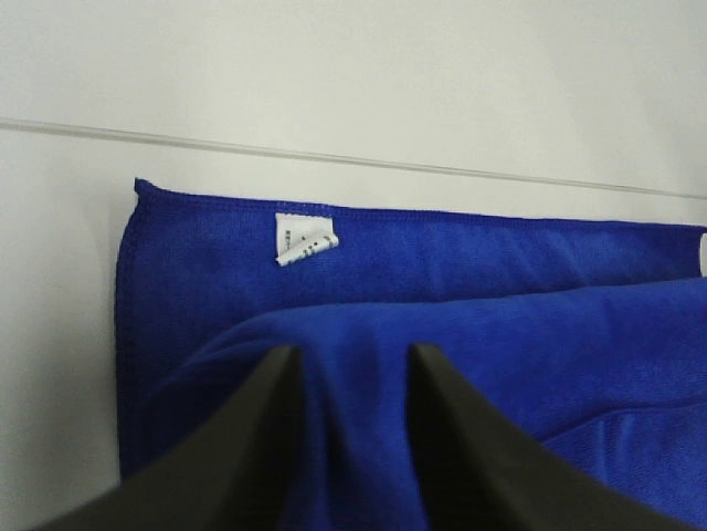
Prompt: When you look at this photo, can you tell me which of the two, the spot at (x=113, y=304) or the spot at (x=157, y=501), is positioned farther away from the camera that took it?
Response: The spot at (x=113, y=304) lies farther out.

Prompt: Please estimate how far the spot at (x=75, y=172) lies from the spot at (x=157, y=501). No need to be exact.
Response: Estimated: 16 cm.

Prompt: please estimate depth for the spot at (x=138, y=478)
No need to be exact.
Response: The camera is 7 cm from the spot at (x=138, y=478).

Prompt: Is the camera more than 4.7 cm away from the spot at (x=426, y=381)?
Response: yes

Prompt: Give me the depth of the spot at (x=624, y=116). No need to be exact.
Response: Around 40 cm.

Prompt: Please tell me the depth of the spot at (x=75, y=172) as seen from the camera. No need to be exact.
Response: I'd estimate 20 cm.

Prompt: How far from the camera would you say the spot at (x=309, y=49) is? No need to be exact.
Response: 28 cm or so.

